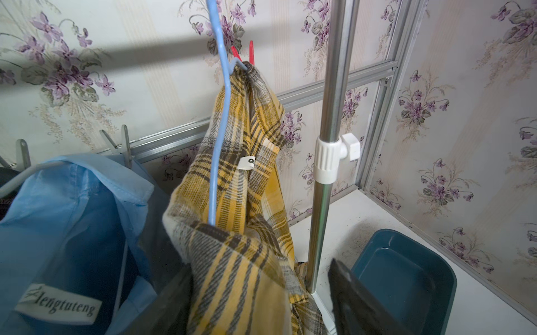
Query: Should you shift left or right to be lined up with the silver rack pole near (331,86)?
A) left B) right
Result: B) right
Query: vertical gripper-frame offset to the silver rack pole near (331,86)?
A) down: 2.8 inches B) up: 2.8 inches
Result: B) up: 2.8 inches
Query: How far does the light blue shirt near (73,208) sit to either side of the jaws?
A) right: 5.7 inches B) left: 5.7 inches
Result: B) left: 5.7 inches
